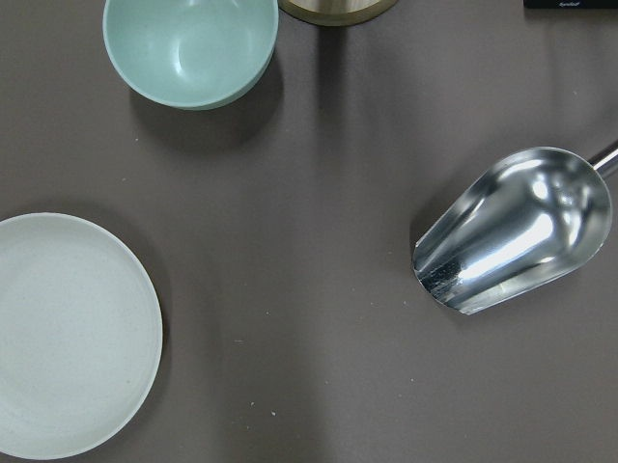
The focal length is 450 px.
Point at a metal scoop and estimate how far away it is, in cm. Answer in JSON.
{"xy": [513, 232], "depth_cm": 34.3}
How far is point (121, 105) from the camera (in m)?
0.393
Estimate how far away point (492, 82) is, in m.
0.375
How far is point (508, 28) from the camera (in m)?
0.377
